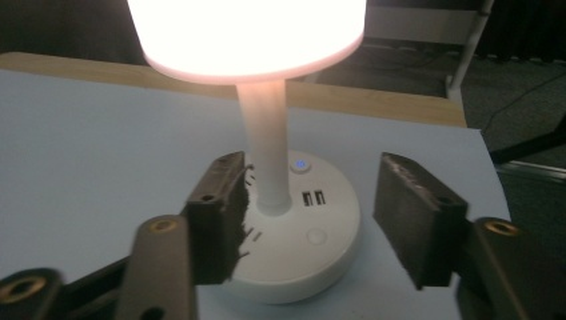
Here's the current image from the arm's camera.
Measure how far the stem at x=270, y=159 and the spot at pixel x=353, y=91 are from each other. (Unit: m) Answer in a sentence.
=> Measured point to point, the stem at x=270, y=159 and the spot at pixel x=353, y=91 are 0.287m apart.
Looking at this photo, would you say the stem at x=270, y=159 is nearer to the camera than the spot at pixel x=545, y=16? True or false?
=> True
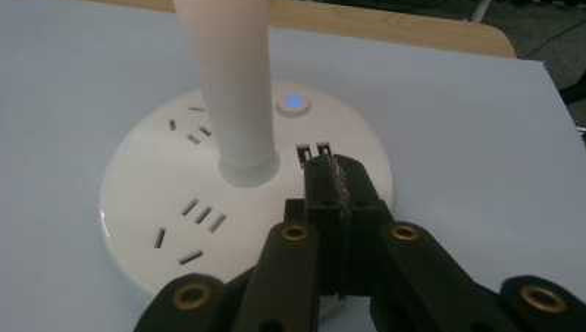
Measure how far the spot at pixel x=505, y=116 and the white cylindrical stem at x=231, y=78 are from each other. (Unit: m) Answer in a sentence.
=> Measured point to point, the spot at pixel x=505, y=116 and the white cylindrical stem at x=231, y=78 are 0.188m apart.
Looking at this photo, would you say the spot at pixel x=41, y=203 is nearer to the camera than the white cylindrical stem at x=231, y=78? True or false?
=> False
